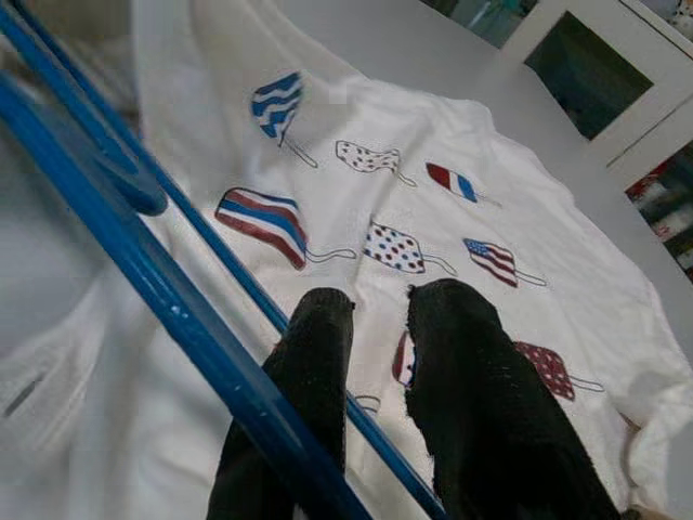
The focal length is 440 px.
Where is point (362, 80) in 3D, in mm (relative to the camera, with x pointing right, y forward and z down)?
(14, 390, -158)

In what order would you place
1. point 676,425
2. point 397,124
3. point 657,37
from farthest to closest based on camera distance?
point 657,37 → point 397,124 → point 676,425

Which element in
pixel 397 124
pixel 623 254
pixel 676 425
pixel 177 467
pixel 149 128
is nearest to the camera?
pixel 177 467

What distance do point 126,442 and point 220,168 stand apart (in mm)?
134

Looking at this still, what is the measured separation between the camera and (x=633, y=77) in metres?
0.912

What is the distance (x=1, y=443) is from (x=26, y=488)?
1.4 centimetres

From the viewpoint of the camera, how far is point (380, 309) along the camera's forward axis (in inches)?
8.82

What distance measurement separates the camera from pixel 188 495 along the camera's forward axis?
0.397ft

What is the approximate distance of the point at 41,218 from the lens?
6.54 inches

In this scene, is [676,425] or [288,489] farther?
[676,425]

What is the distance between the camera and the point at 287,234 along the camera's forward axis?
0.707ft

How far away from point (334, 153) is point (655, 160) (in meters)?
0.909

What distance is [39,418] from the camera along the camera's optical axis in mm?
119

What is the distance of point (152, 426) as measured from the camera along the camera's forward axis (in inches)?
5.05

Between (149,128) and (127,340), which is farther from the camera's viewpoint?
(149,128)

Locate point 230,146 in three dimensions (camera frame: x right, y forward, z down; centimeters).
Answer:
(-6.1, 22.8, -5.8)

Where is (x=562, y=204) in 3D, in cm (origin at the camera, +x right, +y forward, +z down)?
(22.9, 45.9, -5.6)

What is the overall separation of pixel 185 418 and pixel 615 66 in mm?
1113

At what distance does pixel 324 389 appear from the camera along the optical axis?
2.65 inches

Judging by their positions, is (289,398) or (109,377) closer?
(289,398)

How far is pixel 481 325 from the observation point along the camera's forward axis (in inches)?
3.00

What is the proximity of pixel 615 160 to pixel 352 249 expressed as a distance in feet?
3.107

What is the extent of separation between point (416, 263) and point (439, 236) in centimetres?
4.5
